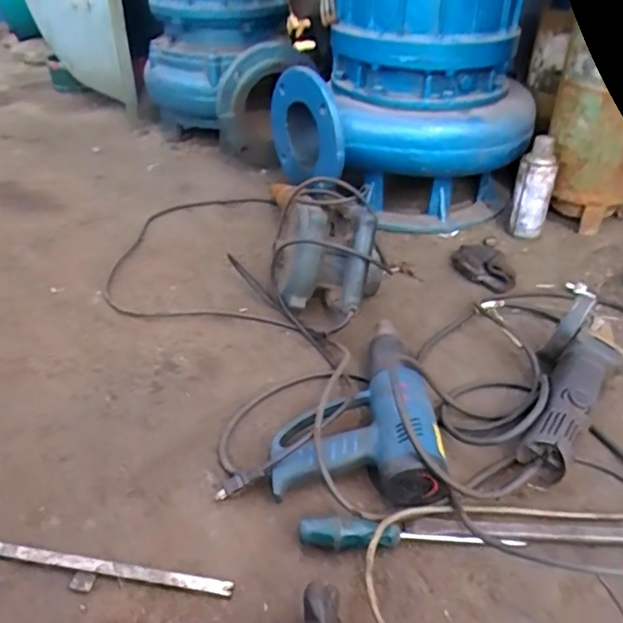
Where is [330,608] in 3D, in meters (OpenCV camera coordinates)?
(0.016, 0.250, 0.475)

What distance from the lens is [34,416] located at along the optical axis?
702 millimetres

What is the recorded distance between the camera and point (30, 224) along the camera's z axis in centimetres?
107.6

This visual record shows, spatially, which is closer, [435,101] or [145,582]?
[145,582]

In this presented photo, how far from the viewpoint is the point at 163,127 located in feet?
4.594

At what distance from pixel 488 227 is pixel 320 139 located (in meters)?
0.352

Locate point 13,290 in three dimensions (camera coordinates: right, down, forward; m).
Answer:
(-0.487, -0.034, 0.923)

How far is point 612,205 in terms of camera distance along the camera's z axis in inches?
39.39

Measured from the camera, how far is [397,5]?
0.875 metres

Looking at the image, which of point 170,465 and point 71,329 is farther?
point 71,329

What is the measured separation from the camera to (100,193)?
1.214m

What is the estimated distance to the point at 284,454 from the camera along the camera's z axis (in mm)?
610

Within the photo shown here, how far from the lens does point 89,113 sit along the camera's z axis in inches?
64.23

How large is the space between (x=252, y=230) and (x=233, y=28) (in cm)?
42.2

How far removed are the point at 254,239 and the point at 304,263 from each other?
29.0 centimetres

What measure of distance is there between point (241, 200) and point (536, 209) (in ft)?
1.833

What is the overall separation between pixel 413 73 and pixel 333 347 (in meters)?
0.476

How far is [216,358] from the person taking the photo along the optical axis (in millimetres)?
786

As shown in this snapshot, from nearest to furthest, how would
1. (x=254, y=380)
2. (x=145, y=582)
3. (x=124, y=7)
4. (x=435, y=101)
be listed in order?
1. (x=145, y=582)
2. (x=254, y=380)
3. (x=435, y=101)
4. (x=124, y=7)

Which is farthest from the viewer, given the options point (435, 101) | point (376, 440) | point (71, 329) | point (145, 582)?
point (435, 101)

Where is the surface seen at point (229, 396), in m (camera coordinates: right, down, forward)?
(-0.106, 0.109, 0.724)

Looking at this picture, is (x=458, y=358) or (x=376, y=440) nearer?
(x=376, y=440)

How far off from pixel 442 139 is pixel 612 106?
0.260 m
